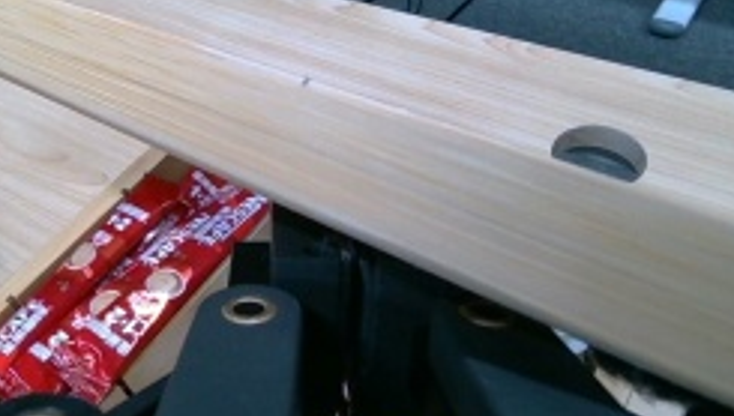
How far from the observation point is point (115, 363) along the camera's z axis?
229mm

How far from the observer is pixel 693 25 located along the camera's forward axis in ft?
4.847

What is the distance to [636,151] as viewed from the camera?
15.43 inches

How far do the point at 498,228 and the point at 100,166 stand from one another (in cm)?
39.4

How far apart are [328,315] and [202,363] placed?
0.021 metres

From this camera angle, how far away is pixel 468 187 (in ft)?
0.217

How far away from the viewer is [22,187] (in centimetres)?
40.3

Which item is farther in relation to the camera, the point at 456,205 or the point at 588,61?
the point at 588,61

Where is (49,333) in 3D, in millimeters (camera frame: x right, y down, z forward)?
(-124, 49, 241)

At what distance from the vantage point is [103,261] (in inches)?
10.29

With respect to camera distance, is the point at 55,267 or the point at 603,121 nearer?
the point at 55,267

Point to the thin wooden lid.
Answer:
(274,136)

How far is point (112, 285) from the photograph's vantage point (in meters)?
0.258

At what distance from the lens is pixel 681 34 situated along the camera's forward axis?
4.783 ft

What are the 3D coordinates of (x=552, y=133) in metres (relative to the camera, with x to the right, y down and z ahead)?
(0.108, -0.045, 0.404)

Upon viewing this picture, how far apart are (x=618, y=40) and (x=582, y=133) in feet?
3.855

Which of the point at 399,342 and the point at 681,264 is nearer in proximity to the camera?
the point at 681,264
